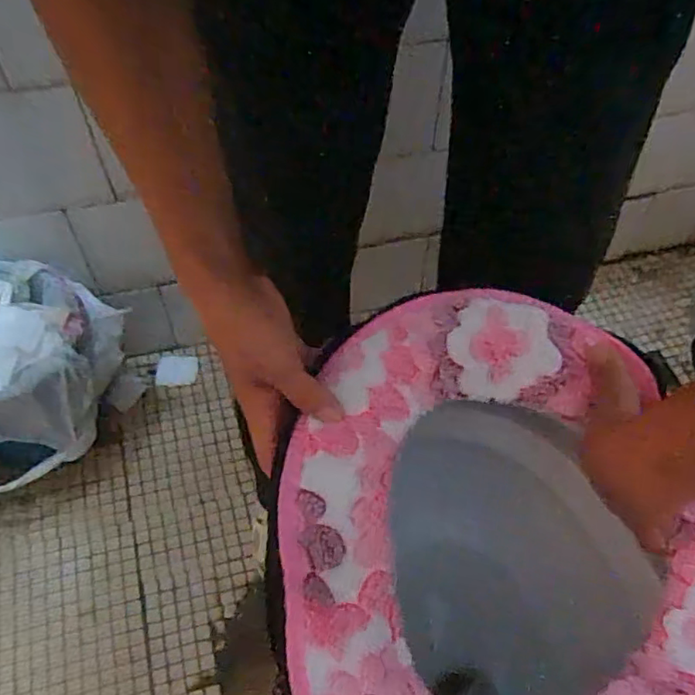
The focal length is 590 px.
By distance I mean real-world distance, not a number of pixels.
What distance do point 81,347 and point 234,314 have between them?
511 mm

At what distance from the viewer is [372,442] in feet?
1.301

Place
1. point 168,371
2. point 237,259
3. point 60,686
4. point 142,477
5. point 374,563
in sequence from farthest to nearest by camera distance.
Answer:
point 168,371 → point 142,477 → point 60,686 → point 237,259 → point 374,563

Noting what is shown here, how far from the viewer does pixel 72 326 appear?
2.557ft

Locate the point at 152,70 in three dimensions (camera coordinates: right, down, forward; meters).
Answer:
(-0.110, -0.151, 0.365)

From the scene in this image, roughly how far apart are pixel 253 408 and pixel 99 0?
9.18 inches

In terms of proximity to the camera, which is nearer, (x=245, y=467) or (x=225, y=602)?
(x=225, y=602)

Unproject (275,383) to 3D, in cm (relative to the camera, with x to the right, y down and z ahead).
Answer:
(-4.8, 2.7, 38.9)

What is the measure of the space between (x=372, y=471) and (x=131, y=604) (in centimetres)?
57.3

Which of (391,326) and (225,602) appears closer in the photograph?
(391,326)

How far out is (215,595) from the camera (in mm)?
785

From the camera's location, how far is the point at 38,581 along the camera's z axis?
2.608ft

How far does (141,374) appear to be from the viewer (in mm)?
1025

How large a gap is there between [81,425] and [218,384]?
0.257 m

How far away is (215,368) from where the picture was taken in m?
1.048

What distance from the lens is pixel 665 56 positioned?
1.665ft

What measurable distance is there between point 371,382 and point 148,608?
0.580m

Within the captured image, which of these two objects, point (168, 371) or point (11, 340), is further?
point (168, 371)

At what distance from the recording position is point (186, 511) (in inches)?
34.48

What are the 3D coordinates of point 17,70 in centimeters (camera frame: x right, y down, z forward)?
(-36.4, -29.4, 71.6)

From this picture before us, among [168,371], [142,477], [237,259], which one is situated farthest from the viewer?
[168,371]

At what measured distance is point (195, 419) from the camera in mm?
986

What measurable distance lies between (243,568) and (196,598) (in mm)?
76
